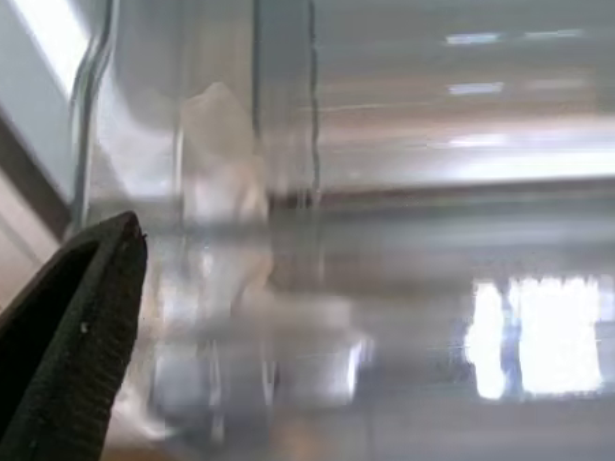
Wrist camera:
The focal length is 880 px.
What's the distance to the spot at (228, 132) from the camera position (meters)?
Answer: Approximately 0.379m.
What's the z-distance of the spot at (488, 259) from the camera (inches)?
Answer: It's 15.6in away.
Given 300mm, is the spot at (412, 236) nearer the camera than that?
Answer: no
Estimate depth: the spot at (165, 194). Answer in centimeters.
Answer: About 41.1cm from the camera.
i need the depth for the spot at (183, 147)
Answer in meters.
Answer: Roughly 0.383m.
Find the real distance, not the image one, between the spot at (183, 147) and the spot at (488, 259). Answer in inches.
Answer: roughly 5.6in
